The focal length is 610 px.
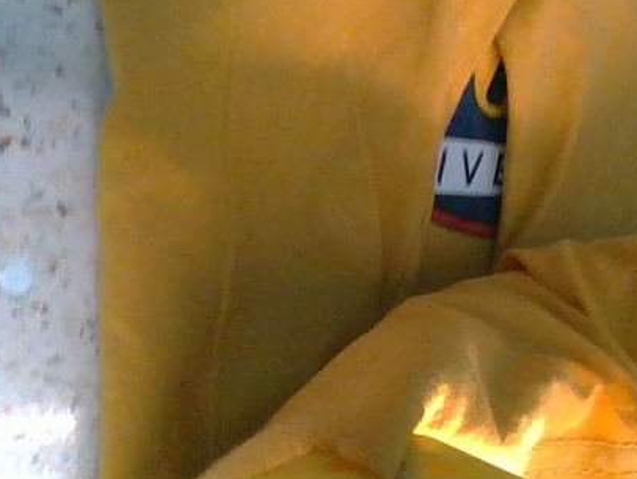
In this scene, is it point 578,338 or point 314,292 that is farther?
point 314,292

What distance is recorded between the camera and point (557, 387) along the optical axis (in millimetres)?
137

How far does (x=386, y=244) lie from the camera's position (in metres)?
0.188

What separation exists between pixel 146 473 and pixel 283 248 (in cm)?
7.0

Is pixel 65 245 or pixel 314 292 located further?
pixel 314 292

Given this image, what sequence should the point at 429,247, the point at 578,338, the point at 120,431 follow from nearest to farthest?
the point at 578,338
the point at 120,431
the point at 429,247

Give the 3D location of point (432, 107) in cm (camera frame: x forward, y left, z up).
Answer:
(18.1, -3.4, 4.0)

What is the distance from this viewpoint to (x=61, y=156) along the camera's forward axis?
0.488 feet

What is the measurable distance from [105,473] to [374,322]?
8.5 cm

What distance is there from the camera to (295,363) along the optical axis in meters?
0.183

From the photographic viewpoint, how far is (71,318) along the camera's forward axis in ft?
0.523

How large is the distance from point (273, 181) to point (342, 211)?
2.3 centimetres

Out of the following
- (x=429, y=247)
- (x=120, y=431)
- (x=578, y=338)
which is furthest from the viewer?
(x=429, y=247)

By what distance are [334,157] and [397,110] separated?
0.024m

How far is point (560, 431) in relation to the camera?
148mm

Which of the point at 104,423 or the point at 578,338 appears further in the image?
the point at 104,423

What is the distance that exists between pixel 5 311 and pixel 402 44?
124 millimetres

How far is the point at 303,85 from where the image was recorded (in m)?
0.165

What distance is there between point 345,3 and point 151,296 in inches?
3.62

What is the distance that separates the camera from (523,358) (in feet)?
0.451

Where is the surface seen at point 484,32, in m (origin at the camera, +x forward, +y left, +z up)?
(0.184, -0.051, 0.064)

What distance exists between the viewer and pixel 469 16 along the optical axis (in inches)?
7.11

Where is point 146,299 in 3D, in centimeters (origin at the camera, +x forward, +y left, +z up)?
(15.9, 4.3, -1.5)
